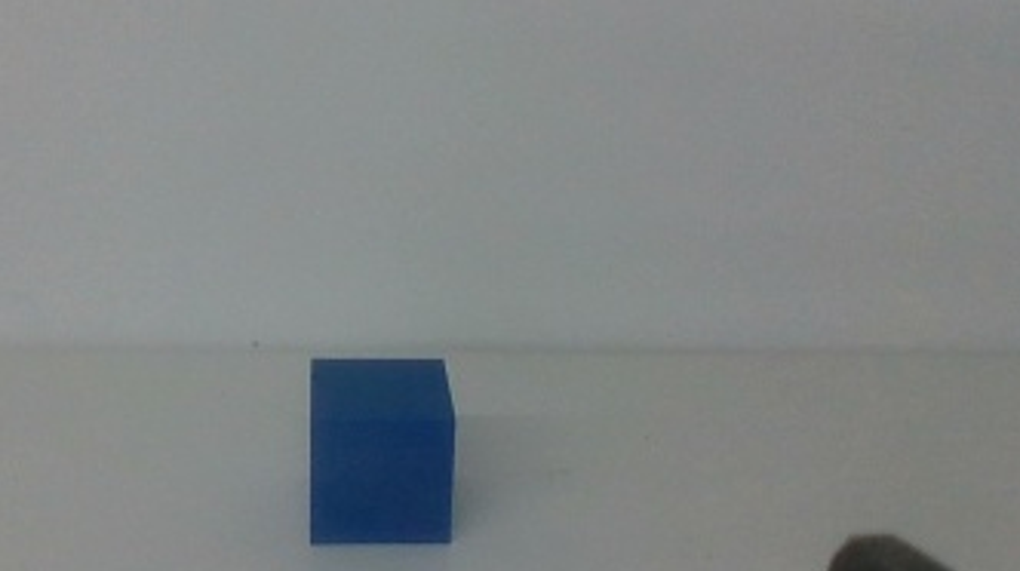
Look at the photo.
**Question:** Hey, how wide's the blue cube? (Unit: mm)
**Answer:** The real width of the blue cube is roughly 49 millimeters.

